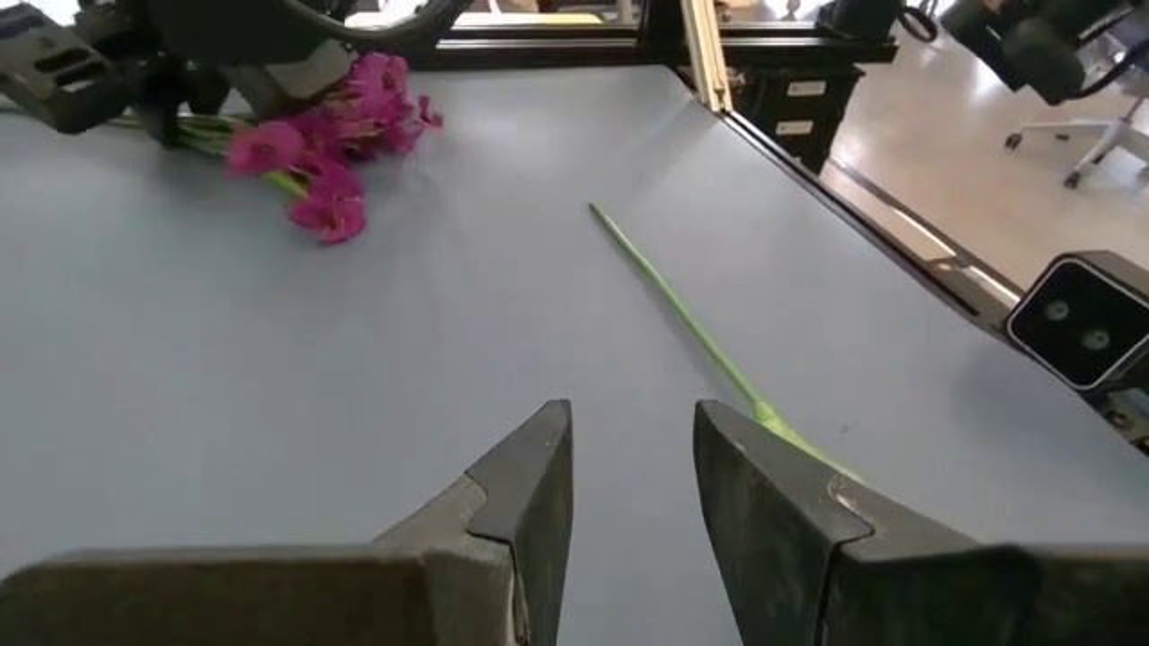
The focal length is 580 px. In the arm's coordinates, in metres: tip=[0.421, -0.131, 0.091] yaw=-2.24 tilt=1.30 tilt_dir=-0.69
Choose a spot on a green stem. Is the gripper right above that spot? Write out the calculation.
Green stem: at (643, 266)
Spot straight below the gripper: below the picture
Gap right in the picture ≈ 0.026 m
Gap up in the picture ≈ 0.181 m
Picture right, in the arm's axes = (cos(yaw), sin(yaw)) = (cos(-2.24), sin(-2.24)) = (-0.620, -0.784)
Picture up, in the arm's axes = (-sin(yaw), cos(yaw)) = (0.784, -0.620)
Move = gap right × picture right + gap up × picture up = 0.026 × (-0.620, -0.784) + 0.181 × (0.784, -0.620) = (0.126, -0.133) m
New position = tip + move = (0.421, -0.131) + (0.126, -0.133) = (0.547, -0.264) m
Length of the move = √(0.126² + (-0.133)²) = 0.183 m
Lined up (within 0.02 m)? 0.183 ≥ 0.02, so no
